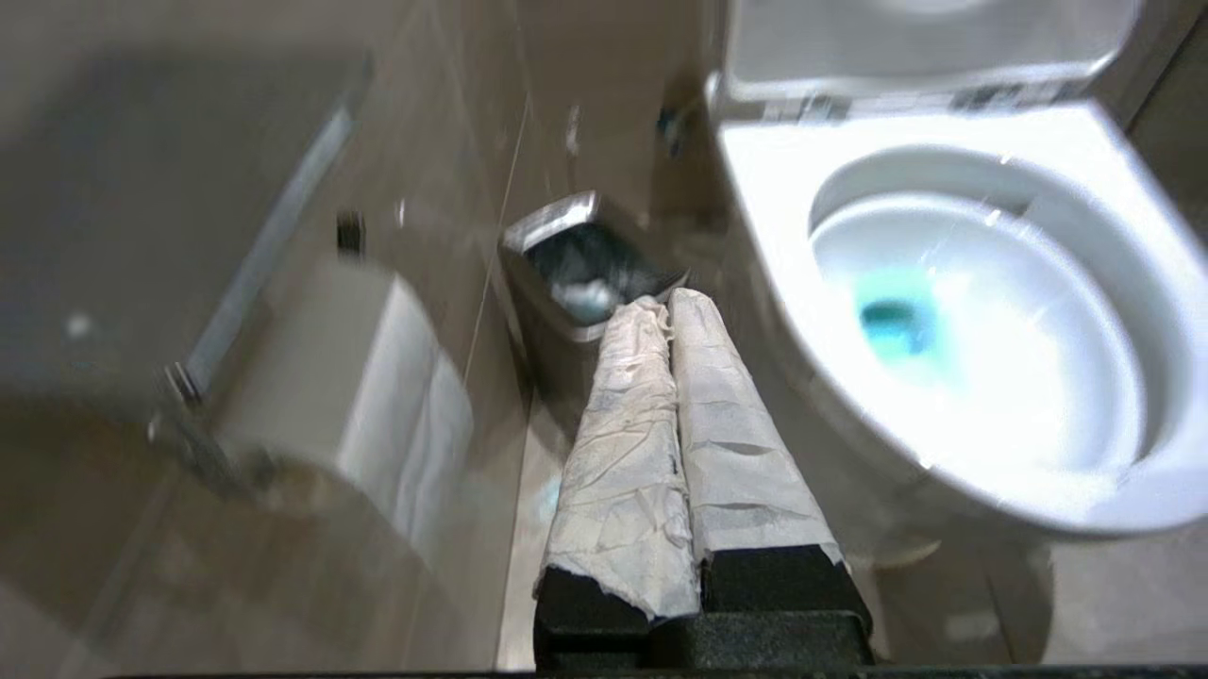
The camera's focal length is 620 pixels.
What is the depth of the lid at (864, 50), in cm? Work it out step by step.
True span ≈ 38.4 cm
Edge pixels: (727, 50), (1117, 50)
Apparent span = 1117 - 727 = 390 px
Distance from the camera = focal length · true span / apparent span = 620 · 38.4 / 390 = 61.0 cm
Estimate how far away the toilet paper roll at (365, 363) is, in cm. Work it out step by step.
True span ≈ 11.4 cm
Edge pixels: (315, 511), (396, 276)
Apparent span = √((396 - 315)² + (511 - 276)²) = 249 px
Distance from the camera = focal length · true span / apparent span = 620 · 11.4 / 249 = 28.4 cm
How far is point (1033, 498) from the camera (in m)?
0.40
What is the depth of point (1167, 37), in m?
0.90
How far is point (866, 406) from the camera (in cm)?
45.5
